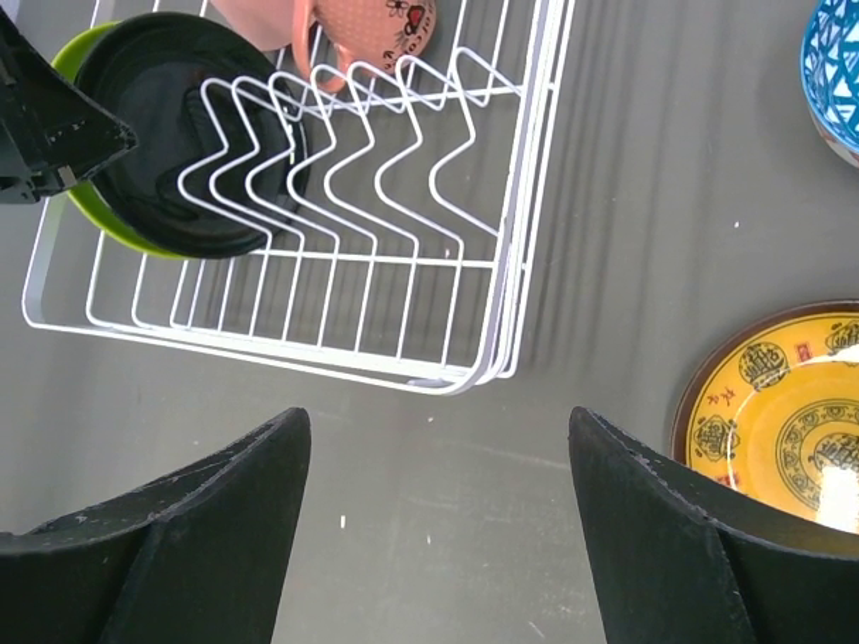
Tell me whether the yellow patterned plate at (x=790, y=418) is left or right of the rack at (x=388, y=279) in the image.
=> right
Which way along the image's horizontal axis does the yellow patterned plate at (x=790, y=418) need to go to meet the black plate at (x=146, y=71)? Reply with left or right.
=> left
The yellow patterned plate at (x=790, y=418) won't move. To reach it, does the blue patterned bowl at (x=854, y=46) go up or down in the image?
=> down
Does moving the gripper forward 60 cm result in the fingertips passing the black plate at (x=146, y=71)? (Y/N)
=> Y
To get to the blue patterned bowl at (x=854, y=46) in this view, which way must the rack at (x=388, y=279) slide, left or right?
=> right
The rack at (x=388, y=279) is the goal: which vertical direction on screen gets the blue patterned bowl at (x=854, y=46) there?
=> down
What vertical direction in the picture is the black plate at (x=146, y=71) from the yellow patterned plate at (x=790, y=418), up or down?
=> up
